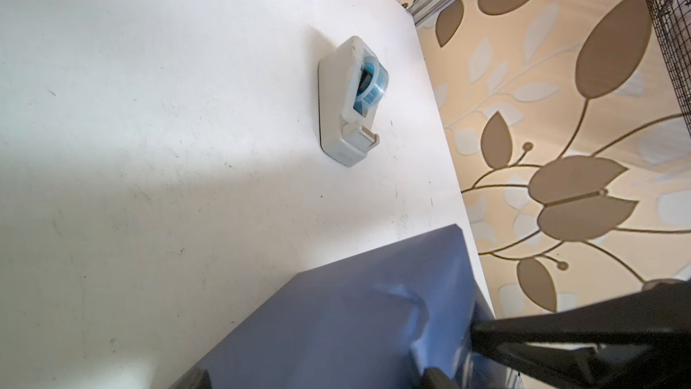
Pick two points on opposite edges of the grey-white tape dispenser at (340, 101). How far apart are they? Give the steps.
True size ≈ 6.4 cm
Edge pixels: (318, 101), (379, 101)
Size in the image = 379 - 318 = 61 px
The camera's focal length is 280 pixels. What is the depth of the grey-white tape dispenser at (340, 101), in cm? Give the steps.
Distance from the camera = focal length * true size / size in the image = 280 * 6.4 / 61 = 29.4 cm
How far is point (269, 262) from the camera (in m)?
0.21
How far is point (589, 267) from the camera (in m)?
0.52
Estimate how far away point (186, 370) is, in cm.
15.6
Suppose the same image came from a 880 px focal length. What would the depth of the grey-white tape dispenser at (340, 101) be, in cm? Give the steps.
Distance from the camera = focal length * true size / size in the image = 880 * 6.4 / 61 = 92.3 cm
